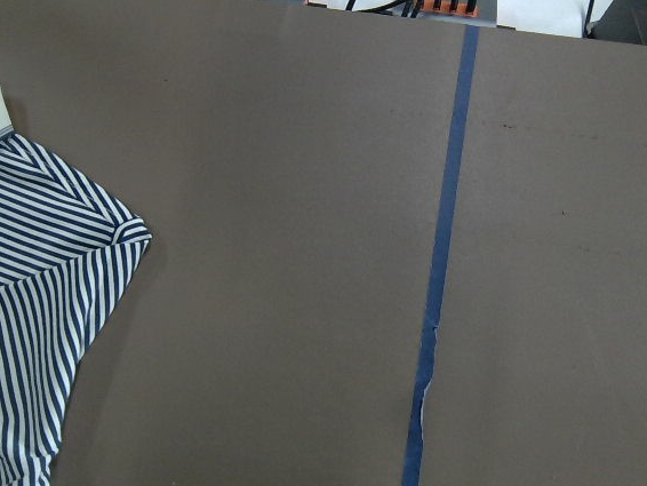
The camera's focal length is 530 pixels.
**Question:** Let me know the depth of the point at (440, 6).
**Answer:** Maybe 480 millimetres.

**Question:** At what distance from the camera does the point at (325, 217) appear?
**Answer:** Around 357 millimetres.

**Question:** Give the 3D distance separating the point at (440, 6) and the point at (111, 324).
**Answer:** About 387 millimetres apart.

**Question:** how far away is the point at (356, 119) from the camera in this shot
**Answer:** Its depth is about 375 millimetres.

